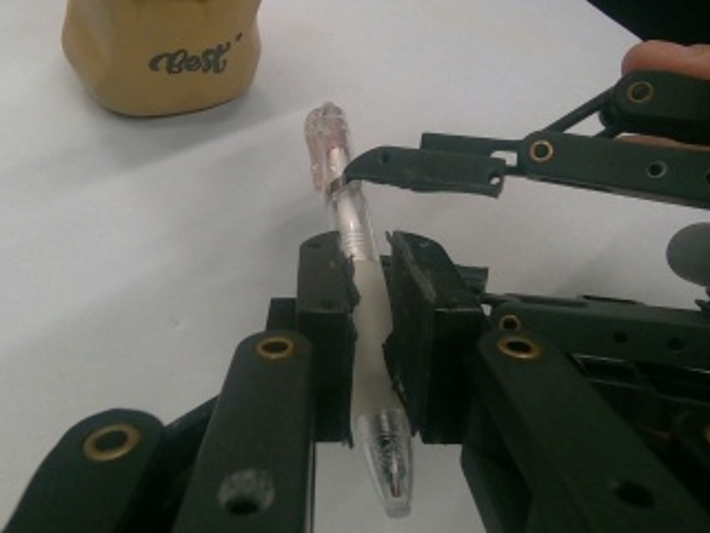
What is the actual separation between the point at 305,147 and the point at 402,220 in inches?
2.31

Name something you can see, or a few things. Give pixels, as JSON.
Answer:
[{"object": "clear pen", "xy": [351, 223]}]

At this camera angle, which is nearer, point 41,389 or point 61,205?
point 41,389

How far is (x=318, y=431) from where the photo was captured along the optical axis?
0.258ft

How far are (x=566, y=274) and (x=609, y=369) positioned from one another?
14.7cm

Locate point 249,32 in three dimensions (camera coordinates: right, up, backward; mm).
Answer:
(-45, 100, -203)

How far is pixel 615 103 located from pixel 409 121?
15.6 cm

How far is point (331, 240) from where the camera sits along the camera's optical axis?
102 millimetres

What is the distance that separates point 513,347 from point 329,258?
0.04 metres

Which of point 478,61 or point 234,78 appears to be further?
point 478,61

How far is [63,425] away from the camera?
0.14 m

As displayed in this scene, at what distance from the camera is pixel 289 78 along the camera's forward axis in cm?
25.4

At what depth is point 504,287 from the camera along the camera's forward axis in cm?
22.1

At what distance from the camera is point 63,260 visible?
6.59 inches

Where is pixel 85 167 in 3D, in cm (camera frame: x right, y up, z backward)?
(-11.1, 4.1, -19.0)

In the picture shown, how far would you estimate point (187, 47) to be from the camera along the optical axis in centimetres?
18.5

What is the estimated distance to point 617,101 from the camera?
0.12 metres

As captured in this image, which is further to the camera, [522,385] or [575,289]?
[575,289]
